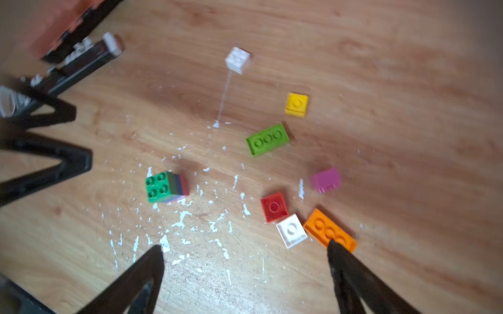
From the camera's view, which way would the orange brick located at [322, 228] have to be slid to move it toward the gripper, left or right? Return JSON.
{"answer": "left"}
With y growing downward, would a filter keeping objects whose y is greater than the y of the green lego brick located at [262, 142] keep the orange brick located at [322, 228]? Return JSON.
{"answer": "yes"}
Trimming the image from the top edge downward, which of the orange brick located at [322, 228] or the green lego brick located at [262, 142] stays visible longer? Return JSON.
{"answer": "the orange brick"}
